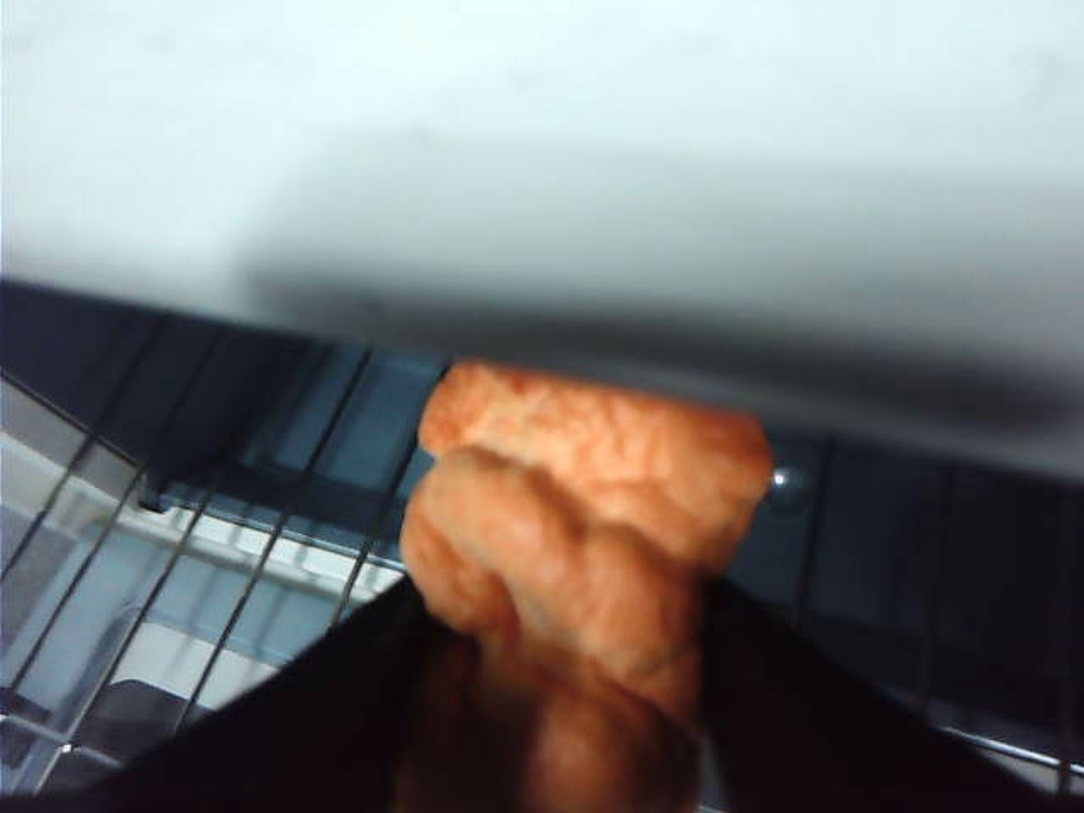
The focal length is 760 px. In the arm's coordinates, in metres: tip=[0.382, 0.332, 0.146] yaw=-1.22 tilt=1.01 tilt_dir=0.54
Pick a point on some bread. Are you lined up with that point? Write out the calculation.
Bread: pixel (585, 510)
Where the gripper would land if it went straight down: (561, 587)
Error right in the picture ≈ 0.012 m
Error up in the picture ≈ -0.003 m
Picture right, in the arm's axes = (cos(yaw), sin(yaw)) = (cos(-1.22), sin(-1.22)) = (0.344, -0.939)
Picture up, in the arm's axes = (-sin(yaw), cos(yaw)) = (0.939, 0.344)
Move = error right · picture right + error up · picture up = 0.012 · (0.344, -0.939) + (-0.003) · (0.939, 0.344) = (0.001, -0.012) m
Goal = tip + move = (0.382, 0.332) + (0.001, -0.012) = (0.383, 0.320) m
Distance to move = √(0.001² + (-0.012)²) = 0.012 m
Lined up (within 0.02 m)? 0.012 < 0.02, so yes
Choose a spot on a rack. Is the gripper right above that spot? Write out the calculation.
Rack: pixel (205, 561)
Where the gripper would land if it went straight down: (561, 587)
Error right in the picture ≈ -0.124 m
Error up in the picture ≈ 0.043 m
Picture right, in the arm's axes = (cos(yaw), sin(yaw)) = (cos(-1.22), sin(-1.22)) = (0.344, -0.939)
Picture up, in the arm's axes = (-sin(yaw), cos(yaw)) = (0.939, 0.344)
Move = error right · picture right + error up · picture up = -0.124 · (0.344, -0.939) + 0.043 · (0.939, 0.344) = (-0.002, 0.131) m
Goal = tip + move = (0.382, 0.332) + (-0.002, 0.131) = (0.380, 0.463) m
Distance to move = √((-0.002)² + 0.131²) = 0.131 m
Lined up (within 0.02 m)? 0.131 ≥ 0.02, so no
